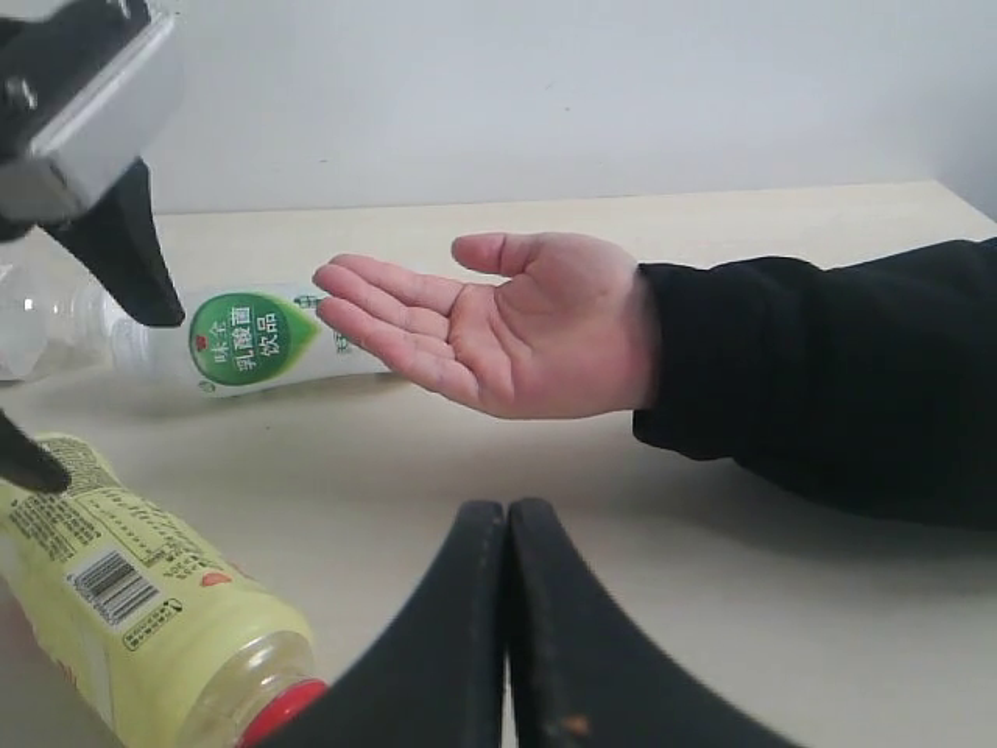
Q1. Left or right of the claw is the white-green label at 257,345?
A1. left

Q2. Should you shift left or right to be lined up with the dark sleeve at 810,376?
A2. right

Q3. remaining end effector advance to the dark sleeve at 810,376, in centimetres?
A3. approximately 17 centimeters

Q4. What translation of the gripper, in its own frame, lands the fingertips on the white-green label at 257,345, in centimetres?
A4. left: 13 centimeters, then down: 7 centimeters, then forward: 29 centimeters

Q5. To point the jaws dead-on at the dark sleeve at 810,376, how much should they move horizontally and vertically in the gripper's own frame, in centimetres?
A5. right: 12 centimeters, then down: 4 centimeters

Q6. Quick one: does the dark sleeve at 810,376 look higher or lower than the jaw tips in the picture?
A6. higher

